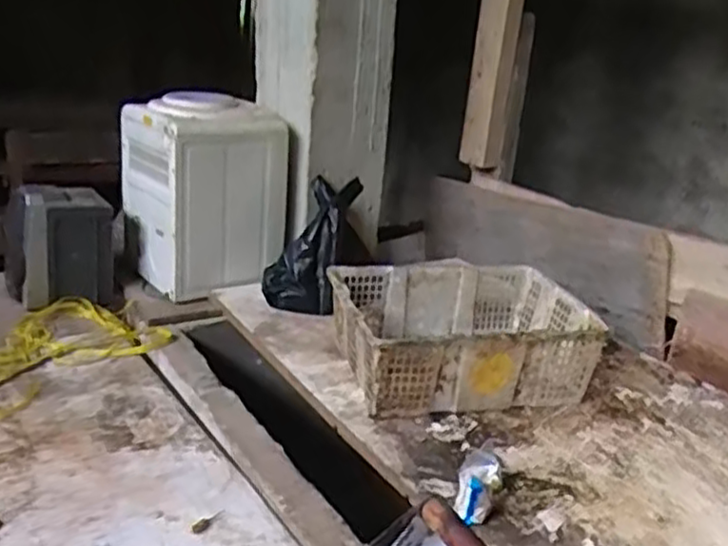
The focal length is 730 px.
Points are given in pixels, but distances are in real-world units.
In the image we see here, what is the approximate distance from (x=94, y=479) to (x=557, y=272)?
1231 millimetres

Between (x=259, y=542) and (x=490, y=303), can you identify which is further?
(x=490, y=303)

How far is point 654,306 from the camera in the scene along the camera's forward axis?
164.4cm

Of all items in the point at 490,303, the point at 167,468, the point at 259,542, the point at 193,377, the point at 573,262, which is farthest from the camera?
the point at 573,262

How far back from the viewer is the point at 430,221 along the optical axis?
2.19 meters

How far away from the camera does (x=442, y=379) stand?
1298 millimetres

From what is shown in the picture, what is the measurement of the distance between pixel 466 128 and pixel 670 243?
71.2 centimetres

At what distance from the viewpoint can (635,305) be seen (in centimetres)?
169.0

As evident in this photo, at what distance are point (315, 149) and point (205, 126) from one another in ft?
0.90

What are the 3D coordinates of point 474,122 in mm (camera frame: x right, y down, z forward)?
(307, -420, 2037)

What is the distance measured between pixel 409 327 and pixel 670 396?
0.55 m

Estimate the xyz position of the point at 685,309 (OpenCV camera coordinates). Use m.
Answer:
(0.689, 0.079, 1.569)

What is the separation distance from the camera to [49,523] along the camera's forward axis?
101.6 centimetres

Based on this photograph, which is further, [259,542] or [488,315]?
[488,315]

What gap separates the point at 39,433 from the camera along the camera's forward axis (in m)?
1.21

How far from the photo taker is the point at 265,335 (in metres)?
1.58

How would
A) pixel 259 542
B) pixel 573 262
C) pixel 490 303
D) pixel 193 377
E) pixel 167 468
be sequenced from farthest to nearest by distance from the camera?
pixel 573 262 → pixel 490 303 → pixel 193 377 → pixel 167 468 → pixel 259 542

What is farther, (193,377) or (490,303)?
(490,303)

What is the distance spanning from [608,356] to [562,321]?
0.708ft

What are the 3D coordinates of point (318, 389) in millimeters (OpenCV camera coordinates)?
(-86, 220, 1379)

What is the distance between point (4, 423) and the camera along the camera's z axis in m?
1.23

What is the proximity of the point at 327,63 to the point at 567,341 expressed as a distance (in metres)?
0.90

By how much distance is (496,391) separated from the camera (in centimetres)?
132.4
